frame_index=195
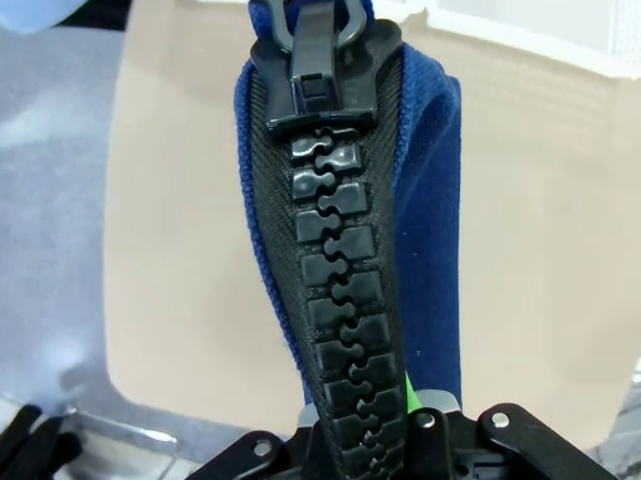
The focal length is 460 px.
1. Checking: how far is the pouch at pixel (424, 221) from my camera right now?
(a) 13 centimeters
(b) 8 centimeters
(a) 13 centimeters
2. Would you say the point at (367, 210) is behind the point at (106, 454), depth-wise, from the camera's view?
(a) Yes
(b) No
(b) No
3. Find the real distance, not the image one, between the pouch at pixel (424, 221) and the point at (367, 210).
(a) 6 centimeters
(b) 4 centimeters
(a) 6 centimeters
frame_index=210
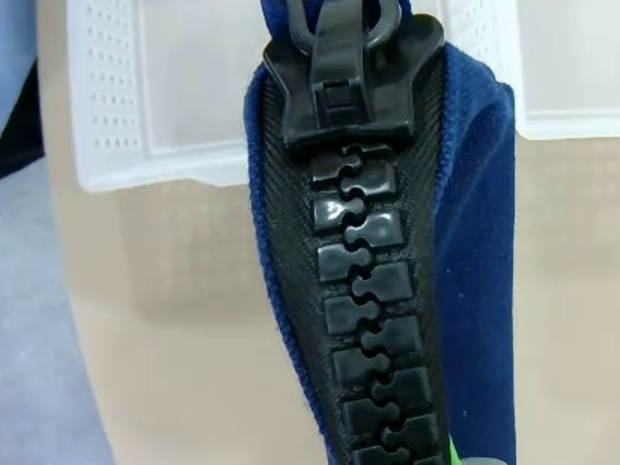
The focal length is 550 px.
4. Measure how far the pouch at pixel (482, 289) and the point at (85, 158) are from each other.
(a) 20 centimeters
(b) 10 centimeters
(a) 20 centimeters
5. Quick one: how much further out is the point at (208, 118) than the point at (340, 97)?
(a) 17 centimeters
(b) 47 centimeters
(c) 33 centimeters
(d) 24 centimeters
(d) 24 centimeters
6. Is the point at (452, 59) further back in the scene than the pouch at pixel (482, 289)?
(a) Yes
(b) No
(b) No
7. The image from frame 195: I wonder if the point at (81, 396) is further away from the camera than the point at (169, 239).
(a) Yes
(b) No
(a) Yes
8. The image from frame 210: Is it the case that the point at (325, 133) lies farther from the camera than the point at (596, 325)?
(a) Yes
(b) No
(b) No
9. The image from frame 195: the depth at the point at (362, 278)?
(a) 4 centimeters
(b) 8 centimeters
(b) 8 centimeters
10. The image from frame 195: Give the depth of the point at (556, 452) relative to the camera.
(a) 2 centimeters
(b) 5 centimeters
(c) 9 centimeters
(c) 9 centimeters
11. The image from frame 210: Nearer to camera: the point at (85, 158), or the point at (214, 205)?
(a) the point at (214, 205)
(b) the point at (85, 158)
(b) the point at (85, 158)
